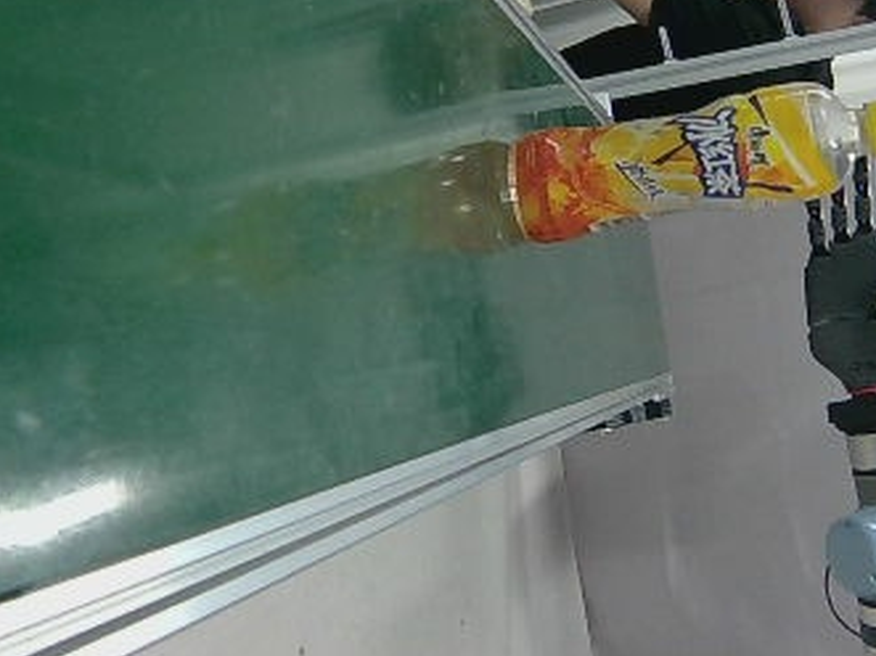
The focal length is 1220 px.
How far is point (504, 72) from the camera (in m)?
0.725
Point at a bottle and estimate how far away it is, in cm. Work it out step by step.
Position in the image: (591, 175)
Opposite edges: (699, 112), (714, 206)
Size in the image = sqrt((714 - 699)^2 + (206 - 112)^2) = 95 px
Physical size ≈ 5.7 cm
Distance from the camera = focal length * physical size / size in the image = 1220 * 5.7 / 95 = 73.2 cm
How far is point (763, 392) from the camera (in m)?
1.616
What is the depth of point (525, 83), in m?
0.795
